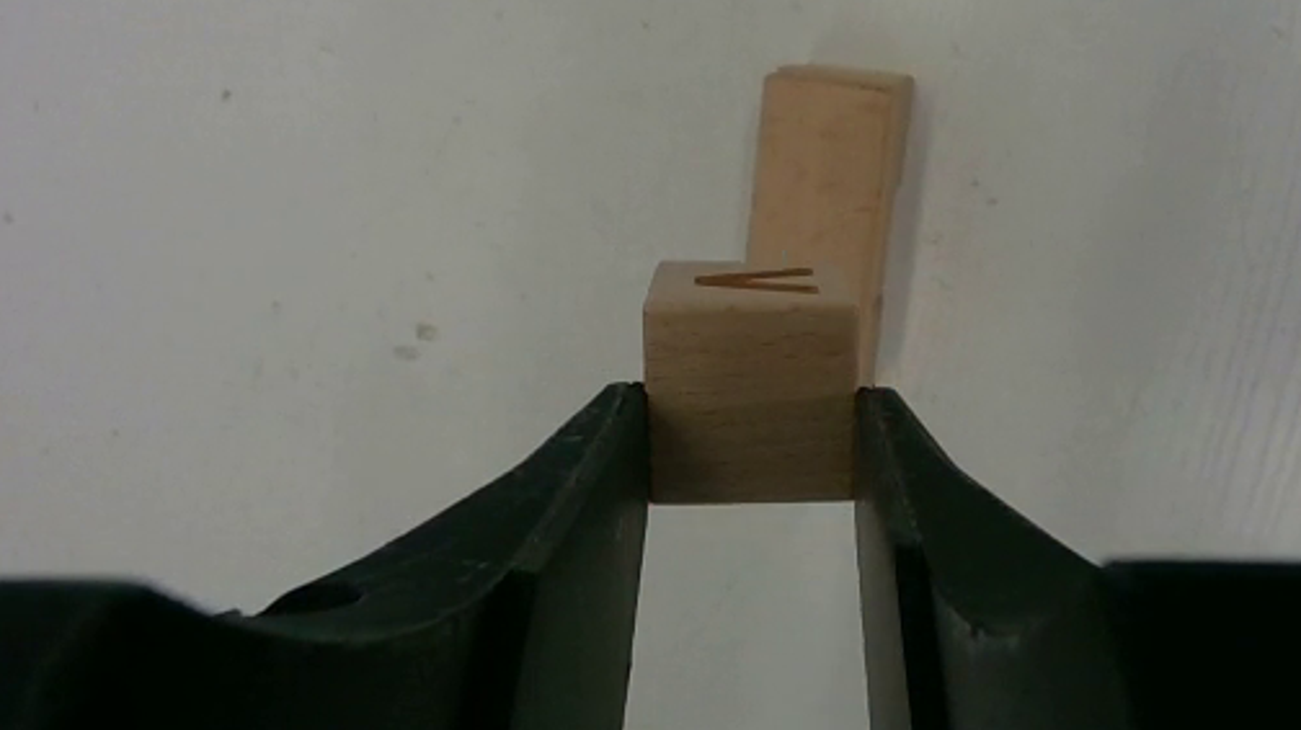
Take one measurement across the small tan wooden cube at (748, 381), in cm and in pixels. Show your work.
True span: about 3.0 cm
Edge pixels: (646, 381), (855, 381)
Apparent span = 855 - 646 = 209 px
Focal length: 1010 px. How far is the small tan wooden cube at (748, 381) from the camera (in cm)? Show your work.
Distance from the camera = focal length * true span / apparent span = 1010 * 3.0 / 209 = 14.5 cm
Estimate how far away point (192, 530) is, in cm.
36.2
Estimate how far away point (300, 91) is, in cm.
30.4
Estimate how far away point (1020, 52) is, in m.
0.252
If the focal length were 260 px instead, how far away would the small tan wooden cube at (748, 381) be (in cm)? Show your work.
Distance from the camera = focal length * true span / apparent span = 260 * 3.0 / 209 = 3.7 cm
